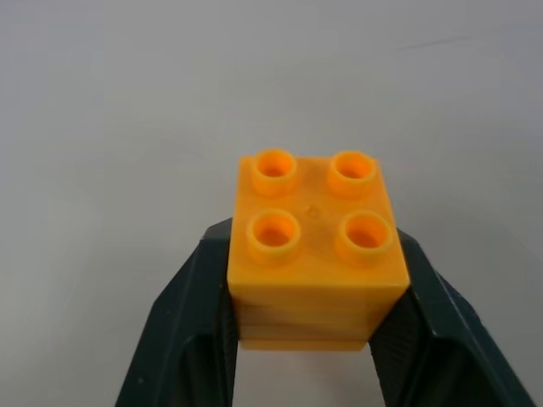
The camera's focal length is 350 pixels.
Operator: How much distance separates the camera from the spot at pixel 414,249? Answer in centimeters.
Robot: 7.3 cm.
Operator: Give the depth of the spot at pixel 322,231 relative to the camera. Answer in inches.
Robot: 2.7 in.
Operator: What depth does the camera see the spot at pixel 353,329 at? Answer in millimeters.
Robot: 73 mm.
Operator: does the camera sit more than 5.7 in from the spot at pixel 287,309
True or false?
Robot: False.
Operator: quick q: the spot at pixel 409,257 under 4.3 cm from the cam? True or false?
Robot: False.
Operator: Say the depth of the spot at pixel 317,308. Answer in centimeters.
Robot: 6.7 cm.
